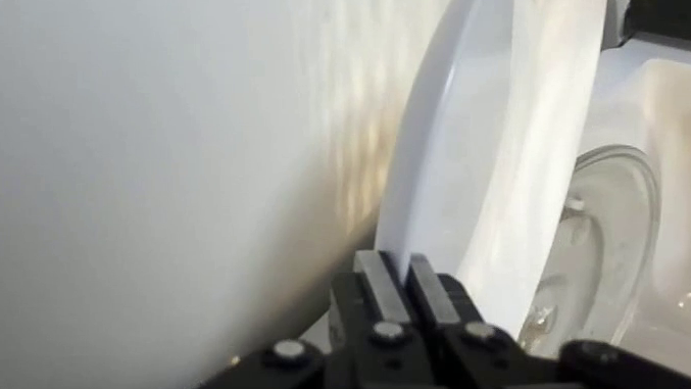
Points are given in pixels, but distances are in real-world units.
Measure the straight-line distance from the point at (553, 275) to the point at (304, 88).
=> 23.2 centimetres
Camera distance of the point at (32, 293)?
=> 25.6 centimetres
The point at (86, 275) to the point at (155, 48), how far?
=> 9.5 centimetres
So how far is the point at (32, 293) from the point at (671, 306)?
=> 51.0 centimetres
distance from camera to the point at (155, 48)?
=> 25.6 centimetres
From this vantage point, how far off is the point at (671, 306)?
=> 59.5 centimetres
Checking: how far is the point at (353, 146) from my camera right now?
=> 35.8 centimetres
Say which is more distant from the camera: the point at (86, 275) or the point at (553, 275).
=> The point at (553, 275)
